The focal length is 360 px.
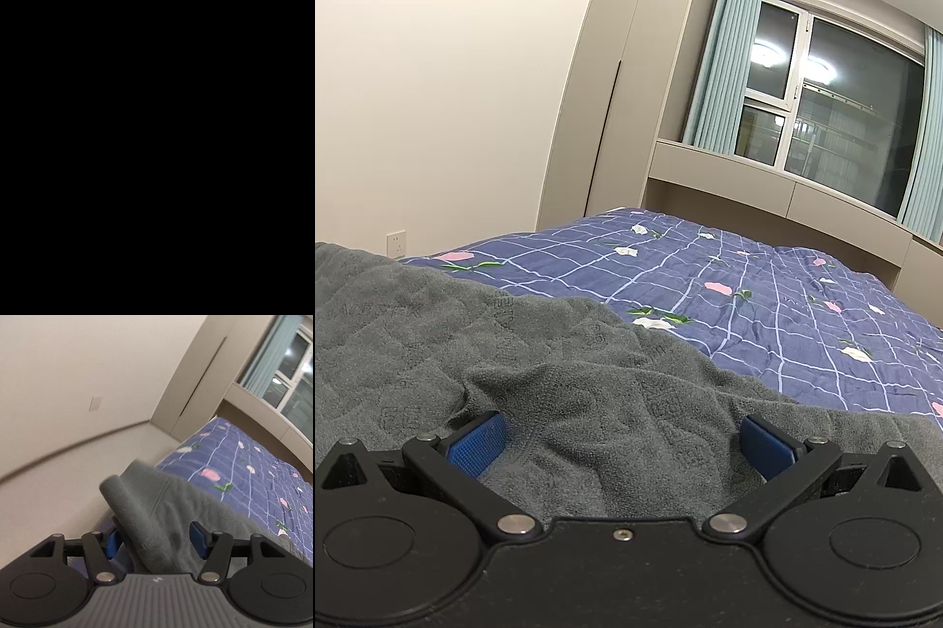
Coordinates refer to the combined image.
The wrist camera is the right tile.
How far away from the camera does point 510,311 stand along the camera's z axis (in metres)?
0.220

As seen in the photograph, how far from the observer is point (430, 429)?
0.454 ft

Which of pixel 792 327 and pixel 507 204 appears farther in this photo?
pixel 507 204

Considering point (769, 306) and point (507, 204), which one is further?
point (507, 204)

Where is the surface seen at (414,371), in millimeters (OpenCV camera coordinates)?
(-114, 29, 165)

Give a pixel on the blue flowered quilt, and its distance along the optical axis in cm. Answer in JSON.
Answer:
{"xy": [764, 300], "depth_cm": 51.5}

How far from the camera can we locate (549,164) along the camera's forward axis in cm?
177.0

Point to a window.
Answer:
(837, 111)

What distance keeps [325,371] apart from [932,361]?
74.6cm

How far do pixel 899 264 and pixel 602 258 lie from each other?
1657 mm

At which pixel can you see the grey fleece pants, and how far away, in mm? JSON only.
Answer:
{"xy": [377, 329], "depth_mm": 179}

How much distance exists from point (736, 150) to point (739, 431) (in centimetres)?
231.3

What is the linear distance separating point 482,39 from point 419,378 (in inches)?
55.73

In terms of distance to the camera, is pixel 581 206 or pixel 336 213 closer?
pixel 336 213

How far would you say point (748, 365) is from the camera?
1.005ft

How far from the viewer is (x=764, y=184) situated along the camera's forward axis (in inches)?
59.98

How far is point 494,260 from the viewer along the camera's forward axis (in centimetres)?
39.0

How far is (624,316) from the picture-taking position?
34.5 centimetres

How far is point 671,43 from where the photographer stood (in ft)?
4.584

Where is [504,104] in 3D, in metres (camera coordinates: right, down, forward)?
(-0.518, -0.885, 1.267)
